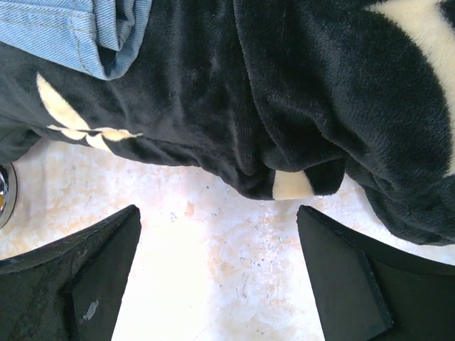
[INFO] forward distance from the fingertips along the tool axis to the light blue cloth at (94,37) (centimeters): 8
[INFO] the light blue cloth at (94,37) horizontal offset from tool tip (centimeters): left by 7
